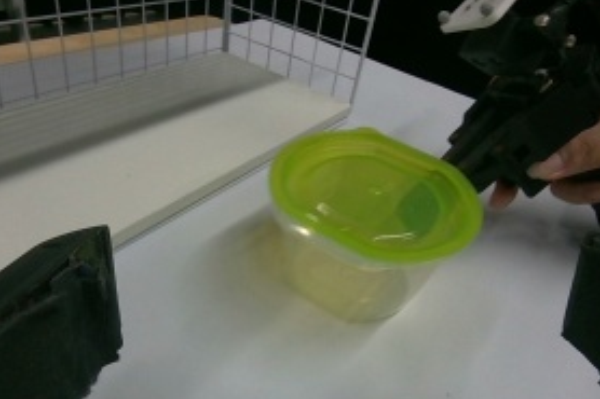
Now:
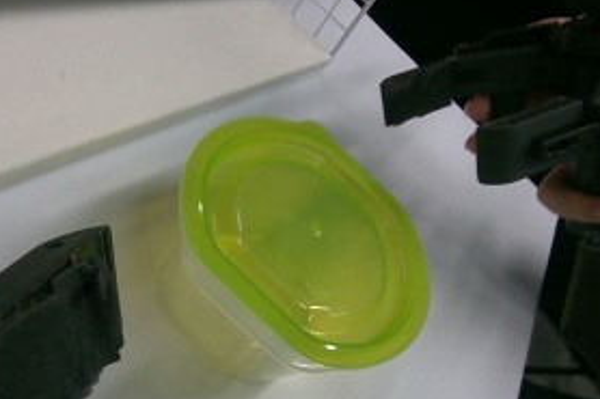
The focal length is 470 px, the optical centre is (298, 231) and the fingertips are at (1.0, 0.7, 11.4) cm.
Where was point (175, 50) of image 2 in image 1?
[215, 136]
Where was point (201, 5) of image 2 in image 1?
[232, 100]
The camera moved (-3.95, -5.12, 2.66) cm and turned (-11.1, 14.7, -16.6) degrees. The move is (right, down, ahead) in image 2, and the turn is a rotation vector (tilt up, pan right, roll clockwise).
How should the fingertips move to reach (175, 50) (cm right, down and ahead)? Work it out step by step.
In image 1: (215, 136)
Lens distortion: small
Without the rotation = (215, 136) rotated by (11.1, -14.7, 16.6) degrees = (124, -17)
Parallax in y = -17 - 50 = -67 px
Pixels from centre = -17 - 231 = -248 px
Depth = (focal length * move down - pixels from centre * move ahead) / parallax = (470 * (-5.12) - (-248) * 2.66) / (-67) = (-2406.4 - (-659.68)) / (-67) = -1746.72 / (-67) = 26.1 cm
Right of the camera = (x - centre x) * depth / focal length = (175 - 298) * 26.1 / 470 = -6.8 cm
Down from the camera = (y - centre y) * depth / focal length = (50 - 231) * 26.1 / 470 = -10.1 cm
From the fingertips = (right, down, depth) - fingertips = (-6.8, -10.1, 26.1) - (1.0, 0.7, 11.4) = (-7.8, -10.8, 14.7) cm
Would closing now pinch that exact spot? no
